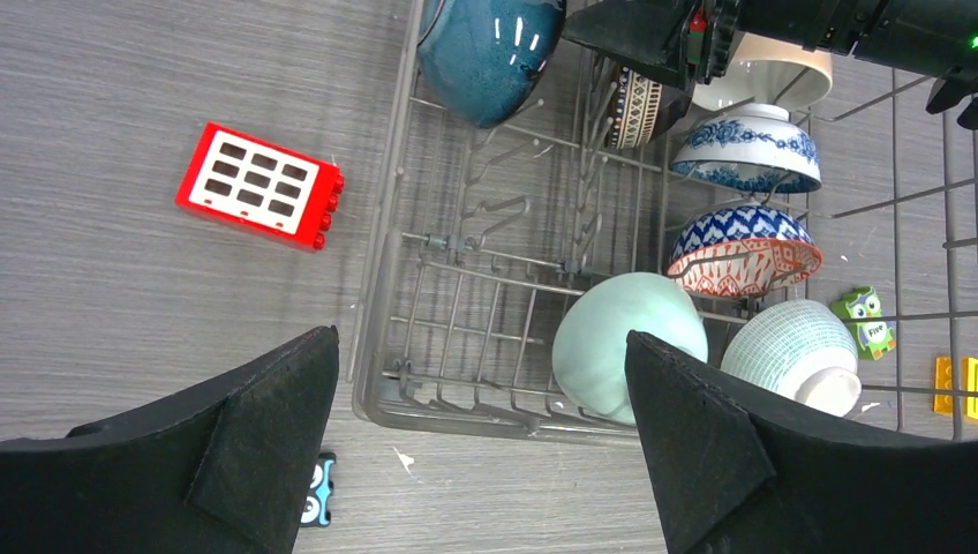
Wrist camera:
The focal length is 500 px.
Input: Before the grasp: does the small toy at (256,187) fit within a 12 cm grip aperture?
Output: yes
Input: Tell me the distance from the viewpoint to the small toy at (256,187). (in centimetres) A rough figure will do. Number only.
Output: 35
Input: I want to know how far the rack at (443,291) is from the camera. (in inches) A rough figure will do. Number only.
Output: 16
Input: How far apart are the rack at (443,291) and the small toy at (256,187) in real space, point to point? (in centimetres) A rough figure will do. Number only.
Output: 16
